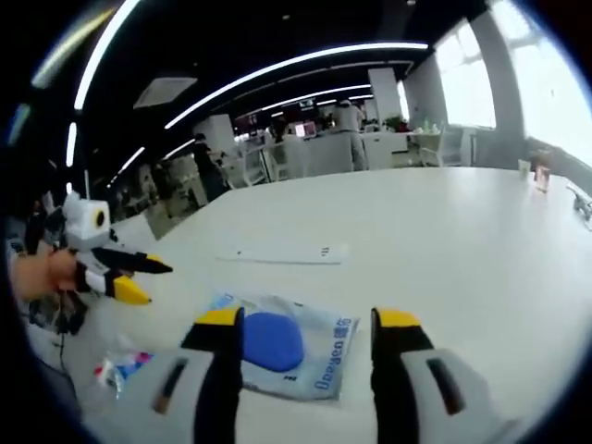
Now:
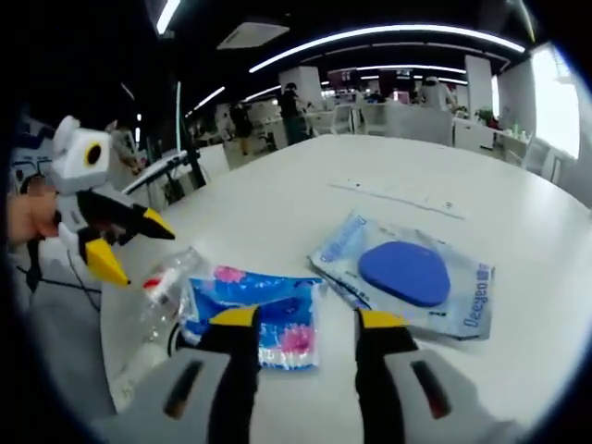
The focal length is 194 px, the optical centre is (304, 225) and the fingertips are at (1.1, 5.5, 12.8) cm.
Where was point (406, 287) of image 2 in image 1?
[262, 356]
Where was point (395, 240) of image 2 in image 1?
[256, 311]
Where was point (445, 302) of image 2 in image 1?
[297, 367]
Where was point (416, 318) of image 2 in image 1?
[272, 383]
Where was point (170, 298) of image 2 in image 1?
[113, 380]
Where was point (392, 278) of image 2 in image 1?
[250, 350]
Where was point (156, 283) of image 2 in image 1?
[100, 370]
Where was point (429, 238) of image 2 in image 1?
[286, 302]
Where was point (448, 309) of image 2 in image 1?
[299, 373]
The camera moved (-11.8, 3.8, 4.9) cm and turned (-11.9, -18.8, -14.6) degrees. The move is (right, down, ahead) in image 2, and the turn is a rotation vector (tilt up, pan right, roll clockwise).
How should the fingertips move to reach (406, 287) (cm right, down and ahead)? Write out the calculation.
Same point in image 1: (262, 356)
Lens distortion: too large to triangulate
Depth ~ 17.1 cm
Right of the camera ~ 10.4 cm
Down from the camera ~ 6.3 cm
From the fingertips = (right, down, depth) - fingertips = (10.4, 6.3, 17.1) - (1.1, 5.5, 12.8) = (9.3, 0.8, 4.3) cm
Between the fingers? no
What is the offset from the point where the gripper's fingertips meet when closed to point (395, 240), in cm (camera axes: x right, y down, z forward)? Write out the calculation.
Same point in image 1: (256, 311)
Lens distortion: too large to triangulate
Depth ~ 22.9 cm
Right of the camera ~ 11.6 cm
Down from the camera ~ 1.9 cm
From the fingertips = (right, down, depth) - fingertips = (11.6, 1.9, 22.9) - (1.1, 5.5, 12.8) = (10.5, -3.6, 10.1) cm
Between the fingers? no
